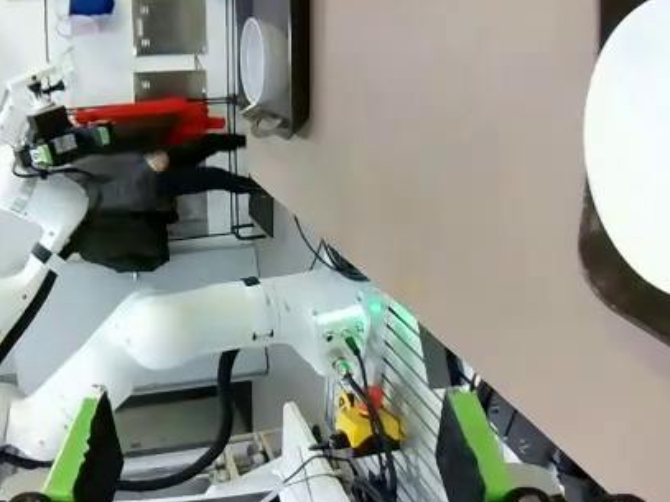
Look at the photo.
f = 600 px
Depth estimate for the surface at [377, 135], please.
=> 56.5 centimeters
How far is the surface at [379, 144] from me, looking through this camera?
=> 56.7 centimeters
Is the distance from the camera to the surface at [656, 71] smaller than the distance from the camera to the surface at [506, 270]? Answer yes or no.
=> Yes
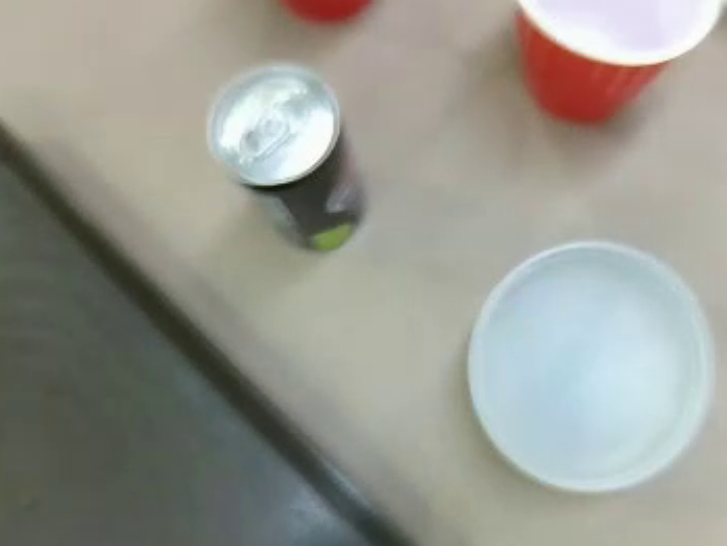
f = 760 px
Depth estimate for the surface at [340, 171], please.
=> 33.1 centimeters
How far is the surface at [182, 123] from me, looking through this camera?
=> 40.7 centimeters
